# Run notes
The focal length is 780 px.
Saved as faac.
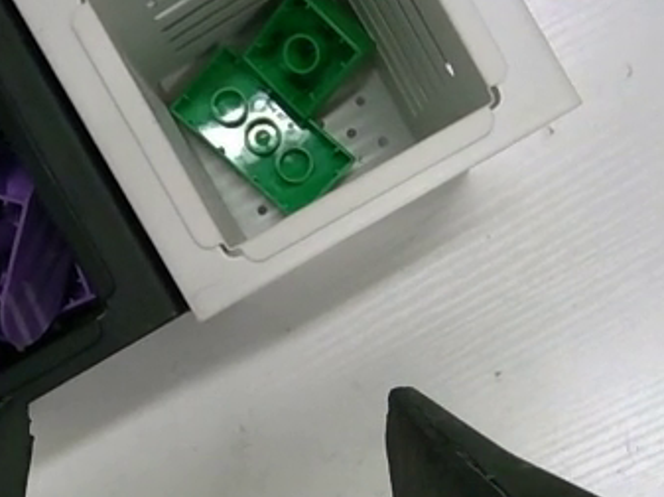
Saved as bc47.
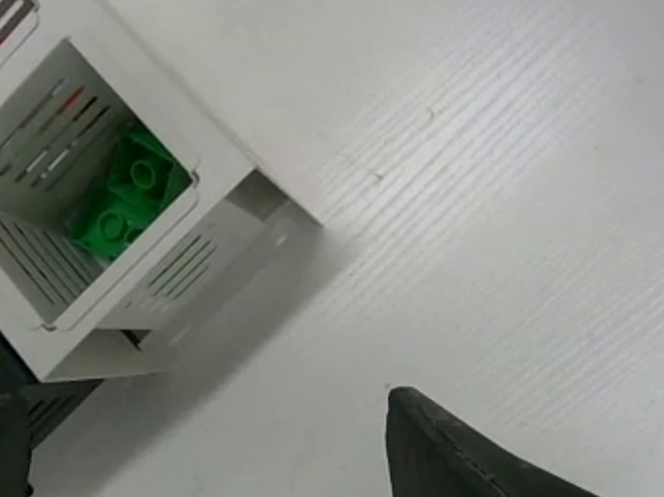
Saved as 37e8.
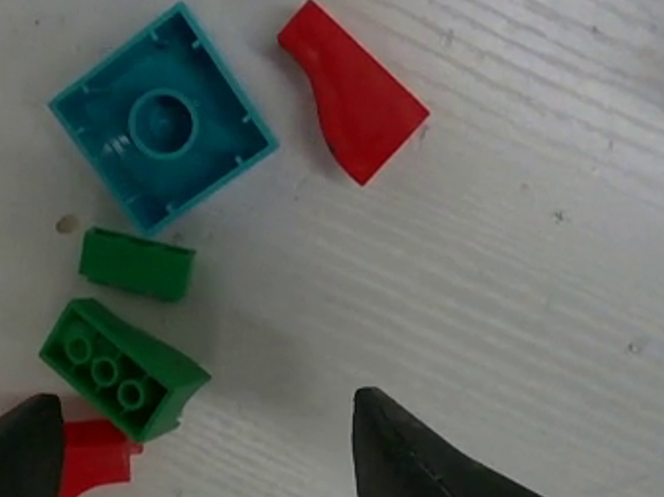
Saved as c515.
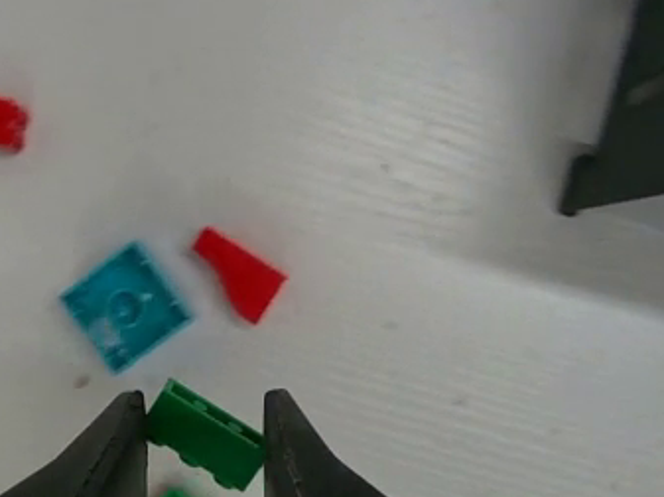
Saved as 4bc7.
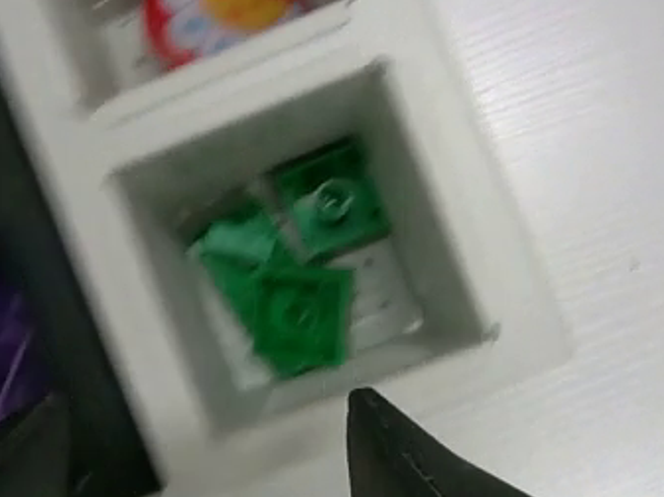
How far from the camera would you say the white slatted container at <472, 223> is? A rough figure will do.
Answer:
around 20 centimeters
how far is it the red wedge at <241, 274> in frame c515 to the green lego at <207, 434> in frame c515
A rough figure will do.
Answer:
around 11 centimeters
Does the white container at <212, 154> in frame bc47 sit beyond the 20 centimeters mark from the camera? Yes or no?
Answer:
yes
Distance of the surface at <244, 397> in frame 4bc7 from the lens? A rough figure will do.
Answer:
around 26 centimeters
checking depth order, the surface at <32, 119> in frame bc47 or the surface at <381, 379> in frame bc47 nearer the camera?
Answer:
the surface at <32, 119> in frame bc47
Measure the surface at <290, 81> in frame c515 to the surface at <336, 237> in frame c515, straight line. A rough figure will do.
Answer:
around 5 centimeters
